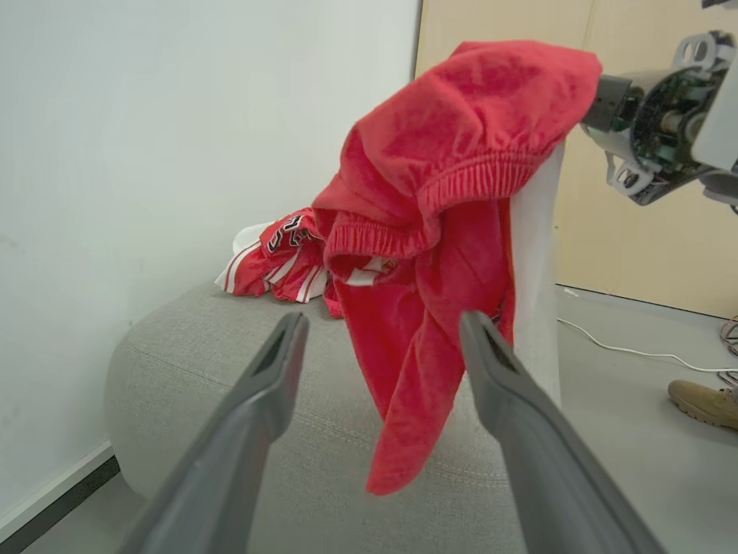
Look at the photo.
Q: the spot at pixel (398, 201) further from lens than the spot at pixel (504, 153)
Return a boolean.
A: True
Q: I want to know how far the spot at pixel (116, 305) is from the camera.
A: 58.2 cm
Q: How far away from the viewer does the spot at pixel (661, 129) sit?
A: 19.0 cm
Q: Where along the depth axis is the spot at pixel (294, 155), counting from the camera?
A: 92.0 cm
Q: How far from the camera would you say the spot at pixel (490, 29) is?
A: 127.7 cm
